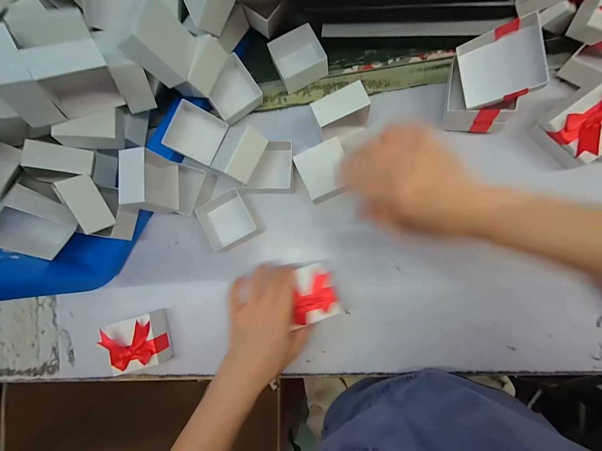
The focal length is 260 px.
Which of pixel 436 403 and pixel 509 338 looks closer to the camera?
pixel 436 403

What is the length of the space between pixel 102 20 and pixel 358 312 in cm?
50.6

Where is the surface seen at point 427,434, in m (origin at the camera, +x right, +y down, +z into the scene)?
(0.113, 0.187, 0.232)

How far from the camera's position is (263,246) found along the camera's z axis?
1.283 feet

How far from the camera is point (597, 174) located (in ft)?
1.10

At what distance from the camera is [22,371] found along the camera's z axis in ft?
1.35

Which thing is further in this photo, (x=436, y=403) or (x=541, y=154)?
(x=541, y=154)

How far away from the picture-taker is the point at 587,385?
45.2cm

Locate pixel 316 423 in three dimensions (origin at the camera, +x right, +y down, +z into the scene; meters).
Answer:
(0.025, 0.320, 0.418)

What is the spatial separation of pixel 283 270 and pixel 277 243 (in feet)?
0.24

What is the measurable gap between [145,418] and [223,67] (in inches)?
42.35

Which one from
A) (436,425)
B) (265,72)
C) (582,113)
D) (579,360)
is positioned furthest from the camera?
(265,72)

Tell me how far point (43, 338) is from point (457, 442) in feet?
1.90

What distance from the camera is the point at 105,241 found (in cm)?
36.4

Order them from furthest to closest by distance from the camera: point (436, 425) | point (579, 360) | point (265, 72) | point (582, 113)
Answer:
point (265, 72) → point (579, 360) → point (582, 113) → point (436, 425)

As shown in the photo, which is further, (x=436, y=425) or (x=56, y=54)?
(x=56, y=54)

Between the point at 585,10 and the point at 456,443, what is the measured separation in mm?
480

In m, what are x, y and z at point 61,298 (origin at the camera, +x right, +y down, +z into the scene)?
(-0.381, 0.116, 0.412)

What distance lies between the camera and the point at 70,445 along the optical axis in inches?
28.07

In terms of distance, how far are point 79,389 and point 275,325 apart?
0.83 metres

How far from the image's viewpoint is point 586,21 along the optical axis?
0.965 ft

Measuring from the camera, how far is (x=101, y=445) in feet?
2.51

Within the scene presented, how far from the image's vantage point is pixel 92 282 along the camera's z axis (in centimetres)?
38.1
